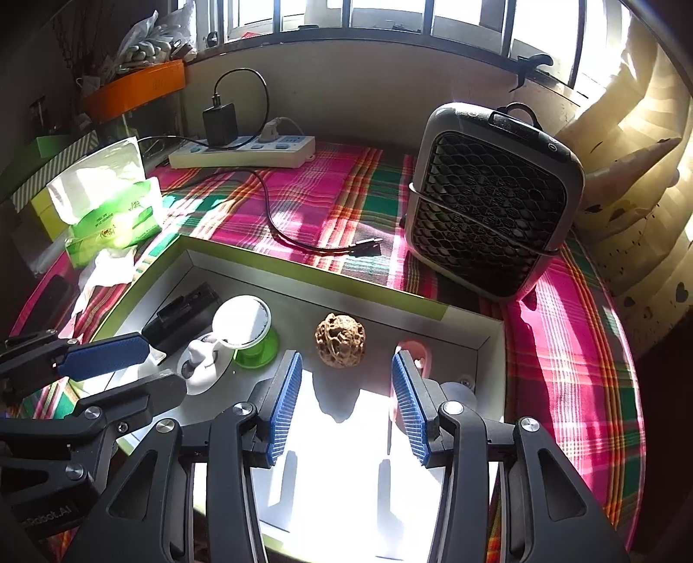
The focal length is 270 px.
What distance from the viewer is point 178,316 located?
148 mm

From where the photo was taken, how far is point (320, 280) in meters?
0.164

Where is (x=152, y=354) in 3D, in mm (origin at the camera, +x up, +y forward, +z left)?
(-42, 141, 128)

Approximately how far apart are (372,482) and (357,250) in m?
0.173

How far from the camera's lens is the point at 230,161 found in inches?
13.20

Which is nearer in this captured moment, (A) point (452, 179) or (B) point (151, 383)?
(B) point (151, 383)

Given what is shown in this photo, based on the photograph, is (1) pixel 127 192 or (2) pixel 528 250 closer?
(2) pixel 528 250

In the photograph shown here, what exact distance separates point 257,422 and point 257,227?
0.199m

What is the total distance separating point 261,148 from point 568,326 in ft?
1.385

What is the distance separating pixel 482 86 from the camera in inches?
11.73

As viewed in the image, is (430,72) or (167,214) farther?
(430,72)

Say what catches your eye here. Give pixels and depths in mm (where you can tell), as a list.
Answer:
- small fan heater (490, 204): 142 mm
- power strip (243, 156): 327 mm
- walnut (340, 340): 141 mm
- black cable (273, 227)

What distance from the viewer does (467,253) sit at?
0.173 metres

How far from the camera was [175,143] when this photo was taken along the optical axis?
1.473 feet

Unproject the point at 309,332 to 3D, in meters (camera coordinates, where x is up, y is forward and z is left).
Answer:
(-0.027, 0.169, 0.022)

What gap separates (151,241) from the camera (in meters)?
0.227

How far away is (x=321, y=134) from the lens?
450 millimetres

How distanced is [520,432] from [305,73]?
550 mm
